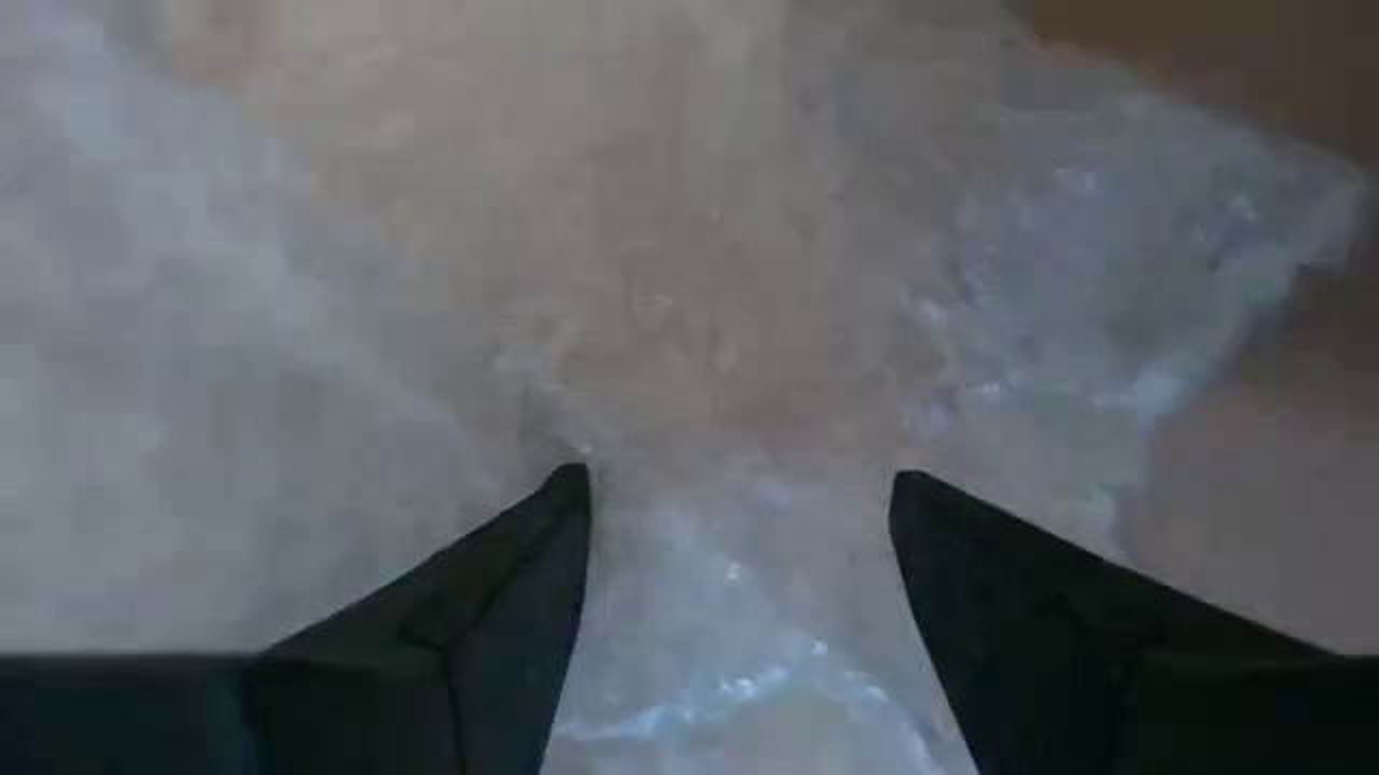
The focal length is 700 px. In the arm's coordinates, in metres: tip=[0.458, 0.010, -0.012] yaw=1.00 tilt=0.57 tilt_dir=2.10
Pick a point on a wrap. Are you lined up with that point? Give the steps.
Wrap: at (733, 627)
Going straight down, the gripper lands at: (755, 508)
Gap right in the picture ≈ -0.004 m
Gap up in the picture ≈ -0.018 m
Picture right, in the arm's axes = (cos(yaw), sin(yaw)) = (cos(1.00), sin(1.00)) = (0.540, 0.841)
Picture up, in the arm's axes = (-sin(yaw), cos(yaw)) = (-0.841, 0.540)
Move = gap right * picture right + gap up * picture up = -0.004 * (0.540, 0.841) + (-0.018) * (-0.841, 0.540) = (0.013, -0.013) m
Target = tip + move = (0.458, 0.010) + (0.013, -0.013) = (0.471, -0.003) m
Length of the move = sqrt(0.013^2 + (-0.013)^2) = 0.018 m
Lined up (within 0.02 m)? 0.018 < 0.02, so yes
